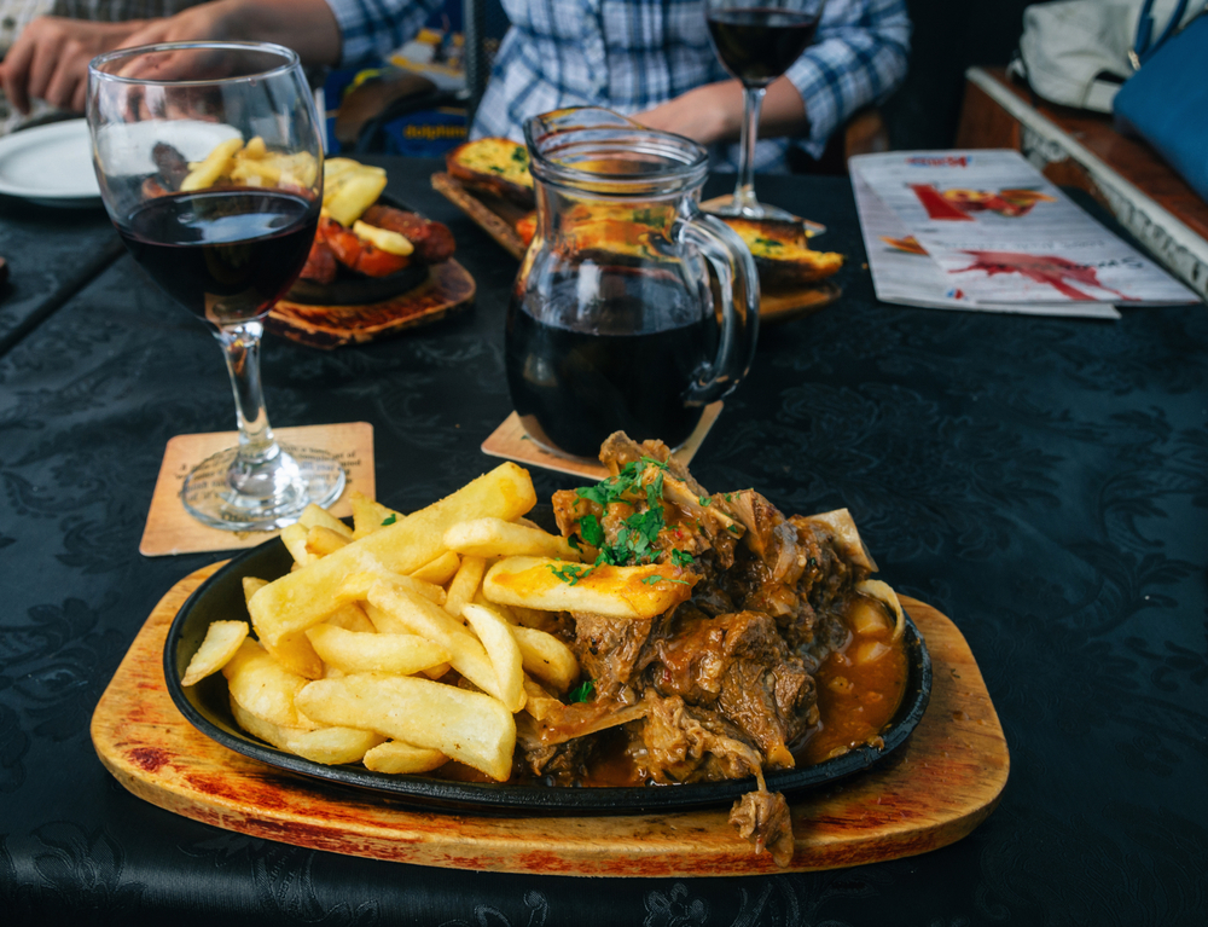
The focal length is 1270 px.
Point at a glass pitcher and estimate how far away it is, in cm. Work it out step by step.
Pixel: (623, 289)
Edge pixels: (614, 113), (631, 436)
Size in the image = sqrt((631 - 614)^2 + (436 - 113)^2) = 323 px
Physical size ≈ 13.9 cm
Depth = focal length * physical size / size in the image = 1270 * 13.9 / 323 = 54.7 cm
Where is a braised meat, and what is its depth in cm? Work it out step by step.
Pixel: (715, 636)
Edge pixels: (661, 444), (780, 861)
Size in the image = sqrt((780 - 661)^2 + (861 - 444)^2) = 434 px
Physical size ≈ 14.3 cm
Depth = focal length * physical size / size in the image = 1270 * 14.3 / 434 = 41.8 cm
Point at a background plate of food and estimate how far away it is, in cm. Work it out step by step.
Pixel: (512, 225)
Edge pixels: (436, 174), (838, 287)
Size in the image = sqrt((838 - 436)^2 + (287 - 174)^2) = 418 px
Physical size ≈ 26.0 cm
Depth = focal length * physical size / size in the image = 1270 * 26.0 / 418 = 79.0 cm
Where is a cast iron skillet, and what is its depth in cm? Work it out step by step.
Pixel: (483, 797)
Edge pixels: (169, 682), (888, 754)
Size in the image = sqrt((888 - 169)^2 + (754 - 682)^2) = 723 px
Physical size ≈ 22.4 cm
Depth = focal length * physical size / size in the image = 1270 * 22.4 / 723 = 39.3 cm
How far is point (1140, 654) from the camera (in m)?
0.487
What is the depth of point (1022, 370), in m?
0.710
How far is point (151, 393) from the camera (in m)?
0.657
